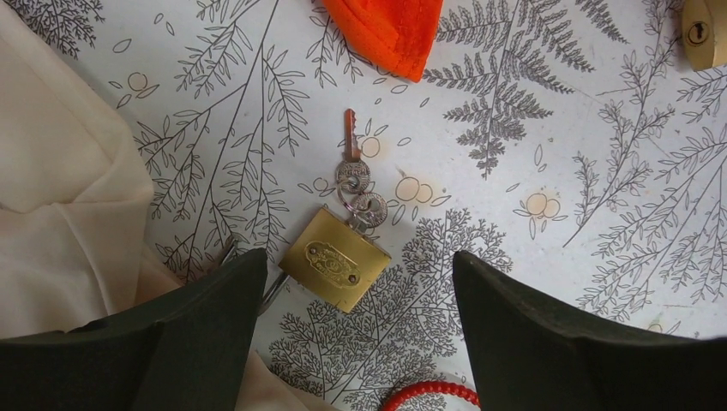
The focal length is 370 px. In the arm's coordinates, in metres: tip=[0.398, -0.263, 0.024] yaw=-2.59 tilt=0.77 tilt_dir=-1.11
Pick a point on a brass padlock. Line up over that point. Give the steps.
Brass padlock: at (334, 259)
Where the gripper would land: (359, 254)
Gap right in the picture: about -0.010 m
Gap up in the picture: about -0.002 m
Picture right, in the arm's axes = (cos(yaw), sin(yaw)) = (cos(-2.59), sin(-2.59)) = (-0.852, -0.524)
Picture up, in the arm's axes = (-sin(yaw), cos(yaw)) = (0.524, -0.852)
Move = gap right * picture right + gap up * picture up = -0.010 * (-0.852, -0.524) + (-0.002) * (0.524, -0.852) = (0.007, 0.007) m
Target = tip + move = (0.398, -0.263) + (0.007, 0.007) = (0.405, -0.256) m
Distance to move = sqrt(0.007^2 + 0.007^2) = 0.010 m
Lined up before the move (within 0.02 m)? 0.010 < 0.02, so yes
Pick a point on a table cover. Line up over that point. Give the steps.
Table cover: at (549, 129)
Where the gripper would land: (359, 254)
Gap right in the picture: about 0.084 m
Gap up in the picture: about 0.053 m
Picture right, in the arm's axes = (cos(yaw), sin(yaw)) = (cos(-2.59), sin(-2.59)) = (-0.852, -0.524)
Picture up, in the arm's axes = (-sin(yaw), cos(yaw)) = (0.524, -0.852)
Move = gap right * picture right + gap up * picture up = 0.084 * (-0.852, -0.524) + 0.053 * (0.524, -0.852) = (-0.044, -0.089) m
Target = tip + move = (0.398, -0.263) + (-0.044, -0.089) = (0.354, -0.352) m
Distance to move = sqrt((-0.044)^2 + (-0.089)^2) = 0.099 m
Lined up before the move (within 0.02 m)? 0.099 >= 0.02, so no
